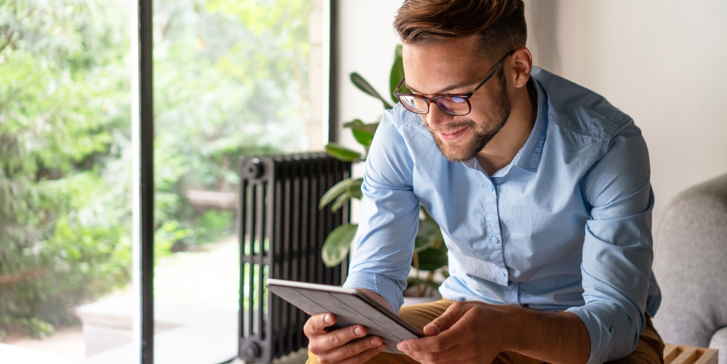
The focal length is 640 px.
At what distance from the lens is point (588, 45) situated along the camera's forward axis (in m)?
2.39

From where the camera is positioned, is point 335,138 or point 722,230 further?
point 335,138

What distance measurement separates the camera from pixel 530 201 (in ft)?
4.45

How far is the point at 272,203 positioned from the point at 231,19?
2.18m

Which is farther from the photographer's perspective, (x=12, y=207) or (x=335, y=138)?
(x=335, y=138)

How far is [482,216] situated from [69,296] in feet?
6.10

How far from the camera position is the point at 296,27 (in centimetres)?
353

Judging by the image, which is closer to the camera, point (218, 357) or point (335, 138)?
point (218, 357)

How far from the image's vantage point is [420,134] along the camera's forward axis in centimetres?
142

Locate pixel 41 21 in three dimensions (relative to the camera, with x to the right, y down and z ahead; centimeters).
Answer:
(-113, -56, 222)

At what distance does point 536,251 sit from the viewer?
4.51 feet

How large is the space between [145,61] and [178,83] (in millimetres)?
2227

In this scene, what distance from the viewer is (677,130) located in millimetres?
2252

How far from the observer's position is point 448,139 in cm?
130

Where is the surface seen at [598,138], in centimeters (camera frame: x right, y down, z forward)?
(47, -9, 128)

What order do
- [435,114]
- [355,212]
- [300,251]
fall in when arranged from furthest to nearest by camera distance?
1. [355,212]
2. [300,251]
3. [435,114]

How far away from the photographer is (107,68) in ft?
9.62

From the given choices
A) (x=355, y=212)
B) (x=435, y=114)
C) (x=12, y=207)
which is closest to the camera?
(x=435, y=114)

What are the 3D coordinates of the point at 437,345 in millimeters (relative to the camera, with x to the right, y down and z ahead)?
(114, 252, 983)

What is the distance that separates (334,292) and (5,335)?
5.47 feet

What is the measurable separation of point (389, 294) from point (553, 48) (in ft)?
4.90

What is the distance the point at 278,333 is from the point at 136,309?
0.58 meters

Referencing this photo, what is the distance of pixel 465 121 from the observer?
50.0 inches
